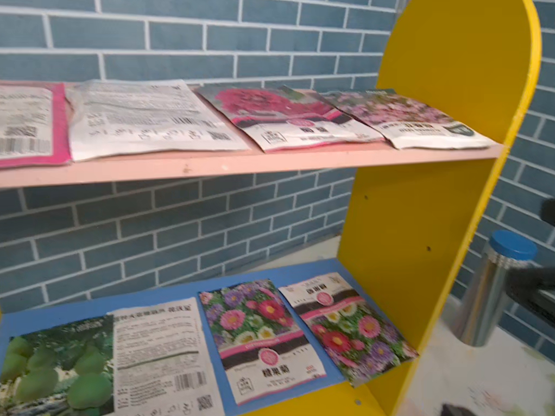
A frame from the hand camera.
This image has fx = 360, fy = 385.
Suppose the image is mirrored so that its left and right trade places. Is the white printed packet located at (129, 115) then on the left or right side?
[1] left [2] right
2

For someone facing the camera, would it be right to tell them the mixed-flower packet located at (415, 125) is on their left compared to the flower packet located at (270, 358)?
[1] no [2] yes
2

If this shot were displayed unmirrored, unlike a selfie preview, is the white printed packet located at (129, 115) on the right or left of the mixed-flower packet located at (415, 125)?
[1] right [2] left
2

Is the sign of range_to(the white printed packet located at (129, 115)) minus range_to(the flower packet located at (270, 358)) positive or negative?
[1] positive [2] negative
2

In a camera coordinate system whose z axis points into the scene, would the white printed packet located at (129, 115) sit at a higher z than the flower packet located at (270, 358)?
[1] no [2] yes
1

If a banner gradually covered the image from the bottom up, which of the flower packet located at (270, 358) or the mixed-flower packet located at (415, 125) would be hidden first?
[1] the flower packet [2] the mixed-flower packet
1

